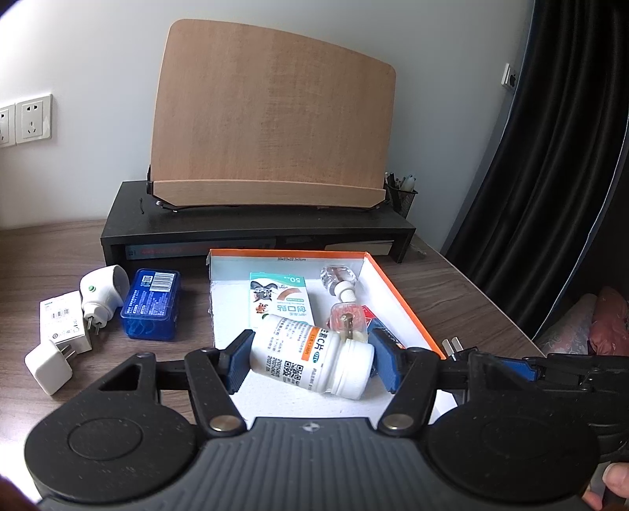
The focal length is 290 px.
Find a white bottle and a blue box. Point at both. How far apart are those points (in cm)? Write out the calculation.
White bottle: at (298, 353), depth ≈ 12.5 cm
Blue box: at (149, 311), depth ≈ 27.2 cm
Difference across the image ≈ 16.6 cm
Depth difference = 27.2 - 12.5 = 14.7 cm
Straight-line distance = √(difference across the image² + depth difference²) = √(16.6² + 14.7²) = 22.2 cm
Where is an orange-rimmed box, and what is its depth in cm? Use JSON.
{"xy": [260, 396], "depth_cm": 26.1}
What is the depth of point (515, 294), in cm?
76.5
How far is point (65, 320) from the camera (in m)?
0.23
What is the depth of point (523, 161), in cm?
66.2
